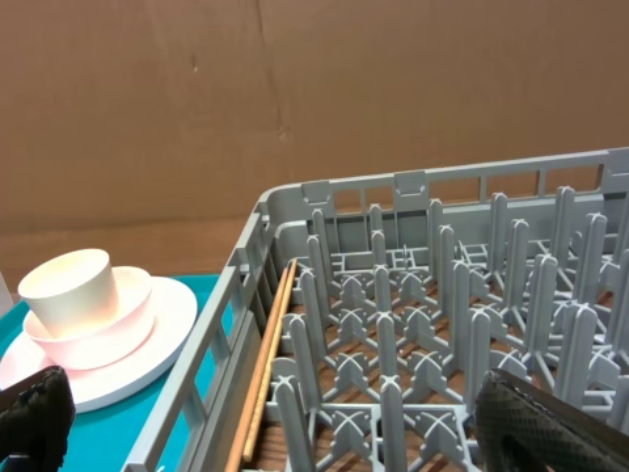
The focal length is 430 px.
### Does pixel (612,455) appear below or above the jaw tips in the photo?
In the photo, pixel (612,455) is below the jaw tips.

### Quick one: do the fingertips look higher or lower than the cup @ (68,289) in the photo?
In the photo, the fingertips appear lower than the cup @ (68,289).

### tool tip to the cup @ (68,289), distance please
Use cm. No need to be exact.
That's about 31 centimetres.

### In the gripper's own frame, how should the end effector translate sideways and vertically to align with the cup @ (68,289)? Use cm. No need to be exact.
Shift 17 centimetres left and 12 centimetres down.

